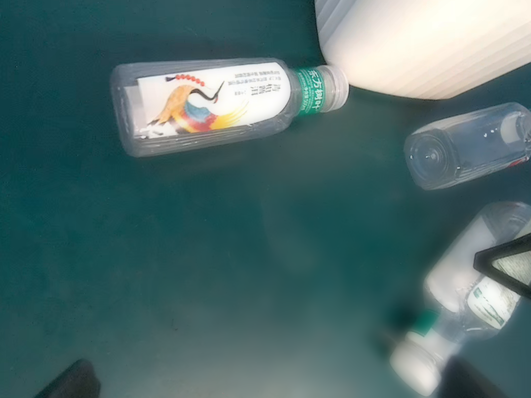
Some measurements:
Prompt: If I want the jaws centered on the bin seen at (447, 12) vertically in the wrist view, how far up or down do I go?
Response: 71 mm up

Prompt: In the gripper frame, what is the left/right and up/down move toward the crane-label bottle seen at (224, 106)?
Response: 30 mm left, 11 mm up

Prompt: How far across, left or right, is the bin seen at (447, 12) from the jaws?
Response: 131 mm right

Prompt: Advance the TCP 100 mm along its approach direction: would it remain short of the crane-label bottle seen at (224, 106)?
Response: Yes

